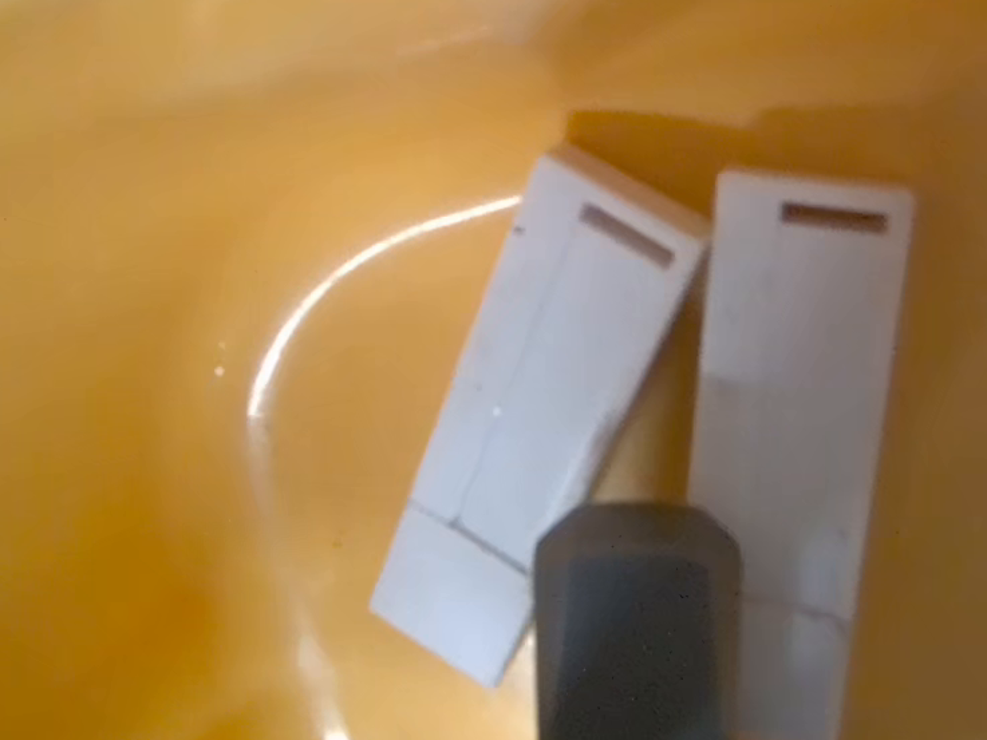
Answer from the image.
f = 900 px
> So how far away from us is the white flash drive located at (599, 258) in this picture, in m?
Looks like 0.089 m.
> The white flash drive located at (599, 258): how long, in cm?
5.5 cm or so.
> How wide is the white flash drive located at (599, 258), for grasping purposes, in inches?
I'd say 0.7 in.
